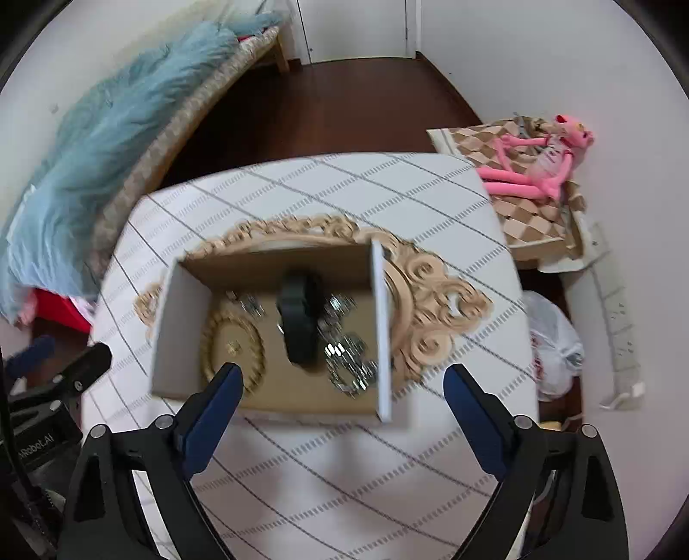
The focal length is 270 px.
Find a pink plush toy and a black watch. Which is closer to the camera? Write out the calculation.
Pink plush toy: at (534, 164), depth ≈ 50.2 cm
Black watch: at (299, 328), depth ≈ 19.7 cm
Compare the depths: 19.7 < 50.2
Closer: black watch
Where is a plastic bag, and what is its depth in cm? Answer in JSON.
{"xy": [551, 345], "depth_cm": 44.6}
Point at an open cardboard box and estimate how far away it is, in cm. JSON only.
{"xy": [183, 310], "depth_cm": 21.3}
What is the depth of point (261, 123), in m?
1.191
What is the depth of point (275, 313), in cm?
24.8
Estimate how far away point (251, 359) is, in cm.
23.2
